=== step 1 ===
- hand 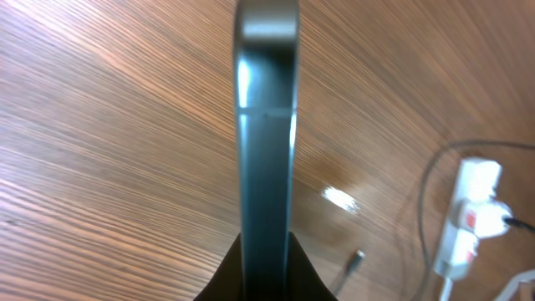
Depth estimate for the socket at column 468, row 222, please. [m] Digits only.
0.398
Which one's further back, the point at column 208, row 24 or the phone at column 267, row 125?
point at column 208, row 24
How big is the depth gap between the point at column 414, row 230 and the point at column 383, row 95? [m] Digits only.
0.087
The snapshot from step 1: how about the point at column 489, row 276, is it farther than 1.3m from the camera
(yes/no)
No
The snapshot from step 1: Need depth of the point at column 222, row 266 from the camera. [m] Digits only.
0.068
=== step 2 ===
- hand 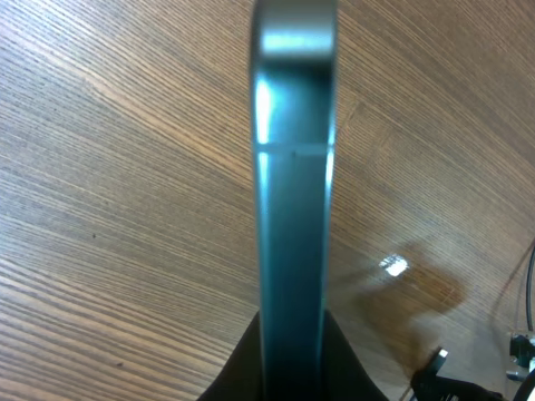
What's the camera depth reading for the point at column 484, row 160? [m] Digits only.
0.316
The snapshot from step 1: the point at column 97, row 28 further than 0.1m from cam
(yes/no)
Yes
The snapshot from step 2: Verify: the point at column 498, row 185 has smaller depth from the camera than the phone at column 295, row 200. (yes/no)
No
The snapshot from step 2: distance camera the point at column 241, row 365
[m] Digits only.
0.065
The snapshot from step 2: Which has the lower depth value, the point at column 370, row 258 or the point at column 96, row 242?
point at column 96, row 242
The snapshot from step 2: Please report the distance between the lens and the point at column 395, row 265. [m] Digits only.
0.321
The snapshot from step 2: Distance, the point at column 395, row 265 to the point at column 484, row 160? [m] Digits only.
0.126
